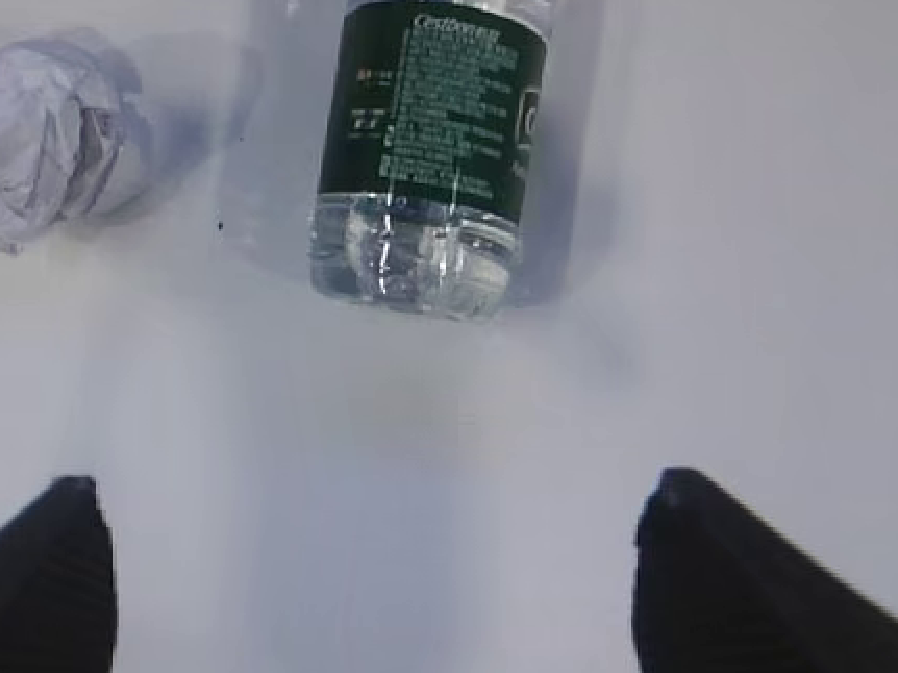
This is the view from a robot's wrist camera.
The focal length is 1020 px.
Estimate how much forward motion is left before the fingertips draw level with the bottle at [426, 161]. Report lengths in m. Digits only.
0.160
Would the gripper have to move left or right to meet the bottle?
right
